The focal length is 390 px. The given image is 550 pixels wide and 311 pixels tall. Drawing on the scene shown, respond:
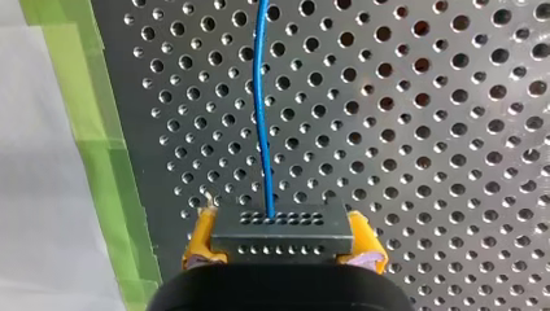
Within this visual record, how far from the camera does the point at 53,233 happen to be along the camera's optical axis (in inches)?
13.30

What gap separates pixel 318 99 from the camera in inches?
9.47

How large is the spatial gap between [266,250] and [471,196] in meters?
0.187

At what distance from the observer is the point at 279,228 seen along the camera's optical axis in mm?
111

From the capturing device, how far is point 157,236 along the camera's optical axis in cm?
31.0

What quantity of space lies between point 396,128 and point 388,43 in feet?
0.167

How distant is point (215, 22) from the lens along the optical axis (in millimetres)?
233

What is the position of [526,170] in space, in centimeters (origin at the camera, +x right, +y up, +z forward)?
(14.9, -0.2, 23.5)

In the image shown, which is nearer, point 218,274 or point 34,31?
point 218,274

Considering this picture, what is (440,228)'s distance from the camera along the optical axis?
26.5cm

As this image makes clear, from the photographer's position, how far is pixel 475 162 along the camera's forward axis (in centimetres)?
23.8

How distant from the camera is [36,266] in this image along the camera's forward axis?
0.362 meters

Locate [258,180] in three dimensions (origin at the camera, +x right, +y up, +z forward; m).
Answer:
(-0.012, -0.010, 0.272)

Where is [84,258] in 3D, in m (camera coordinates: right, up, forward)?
(-0.166, -0.080, 0.340)

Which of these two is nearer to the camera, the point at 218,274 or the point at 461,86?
the point at 218,274

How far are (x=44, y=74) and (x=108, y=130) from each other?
2.20 inches

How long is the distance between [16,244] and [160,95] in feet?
0.725

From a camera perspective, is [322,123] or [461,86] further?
[322,123]

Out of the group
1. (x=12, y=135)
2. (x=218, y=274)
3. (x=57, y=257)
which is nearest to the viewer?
(x=218, y=274)

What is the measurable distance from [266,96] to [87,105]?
12.8cm

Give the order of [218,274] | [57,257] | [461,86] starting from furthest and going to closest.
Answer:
[57,257] > [461,86] > [218,274]

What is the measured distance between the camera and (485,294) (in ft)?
0.904

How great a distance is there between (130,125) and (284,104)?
0.364 ft
